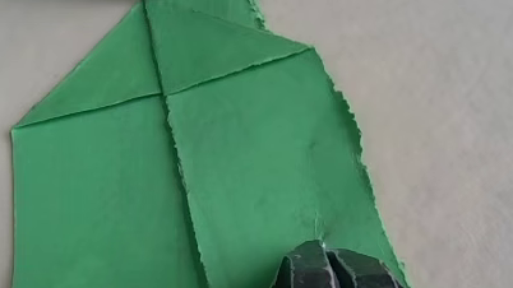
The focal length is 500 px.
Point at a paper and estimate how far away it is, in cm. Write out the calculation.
Location: (194, 152)
Edge pixels: (14, 269), (329, 80)
Span in the image = √((329 − 14)² + (269 − 80)²) = 367 px
Physical span ≈ 8.9 cm
Depth = focal length × physical span / span in the image = 500 × 8.9 / 367 = 12.1 cm
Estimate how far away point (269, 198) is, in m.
0.115
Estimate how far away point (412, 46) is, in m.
0.133
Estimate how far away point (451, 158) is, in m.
0.117
